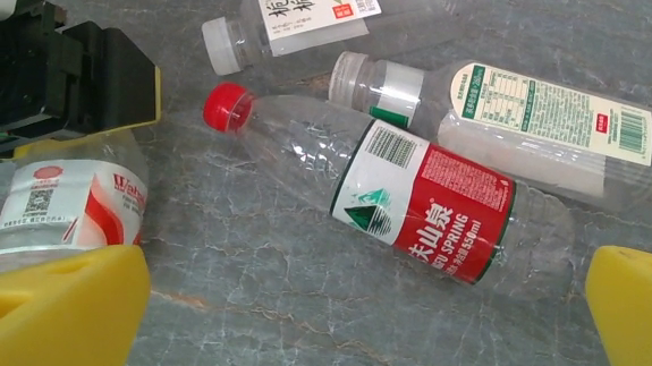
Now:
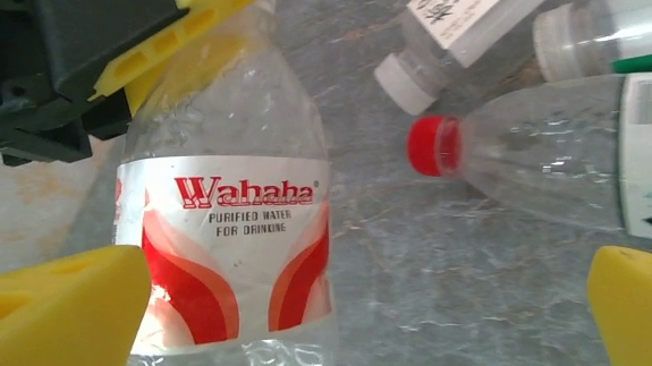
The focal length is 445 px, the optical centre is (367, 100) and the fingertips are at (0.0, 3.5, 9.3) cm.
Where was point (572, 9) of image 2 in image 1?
[365, 59]
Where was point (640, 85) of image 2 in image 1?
[379, 129]
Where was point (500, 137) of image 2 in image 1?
[279, 123]
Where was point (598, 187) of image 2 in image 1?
[329, 181]
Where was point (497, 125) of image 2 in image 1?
[280, 114]
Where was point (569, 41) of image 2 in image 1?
[354, 80]
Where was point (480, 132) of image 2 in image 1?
[266, 113]
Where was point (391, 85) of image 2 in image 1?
[212, 44]
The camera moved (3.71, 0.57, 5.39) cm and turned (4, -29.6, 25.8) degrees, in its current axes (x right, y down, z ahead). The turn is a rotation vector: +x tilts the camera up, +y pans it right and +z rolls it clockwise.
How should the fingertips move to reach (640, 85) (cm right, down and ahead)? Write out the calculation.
Same point in image 1: (379, 129)
Lens distortion: small
Without the rotation = (379, 129) rotated by (-4, 29.6, -25.8) degrees = (651, 100)
Shift in y = 100 − 85 = 15 px
Pixels from centre = 100 − 100 = 0 px
Depth = (focal length × move down − pixels from centre × move ahead) ÷ shift = (445 × 0.57 − 0 × 5.39) ÷ 15 = (253.65 − 0) ÷ 15 = 253.65 ÷ 15 = 16.9 cm
Right of the camera = (x − centre x) × depth ÷ focal length = (640 − 367) × 16.9 ÷ 445 = 10.4 cm
Down from the camera = (y − centre y) × depth ÷ focal length = (85 − 100) × 16.9 ÷ 445 = -0.6 cm
From the fingertips = (right, down, depth) − fingertips = (10.4, -0.6, 16.9) − (0.0, 3.5, 9.3) = (10.4, -4.1, 7.6) cm
Would closing now pinch that exact spot? no
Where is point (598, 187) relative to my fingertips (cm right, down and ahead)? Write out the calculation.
Same point in image 1: (329, 181)
Lens distortion: small, but there's too little parallax to triangulate reliably
Depth ≈ 16.5 cm
Right of the camera = (x − centre x) × depth ÷ focal length = (598 − 367) × 16.5 ÷ 445 = 8.6 cm
Down from the camera = (y − centre y) × depth ÷ focal length = (187 − 100) × 16.5 ÷ 445 = 3.2 cm
From the fingertips = (right, down, depth) − fingertips = (8.6, 3.2, 16.5) − (0.0, 3.5, 9.3) = (8.6, -0.3, 7.2) cm
Would closing now pinch that exact spot? no
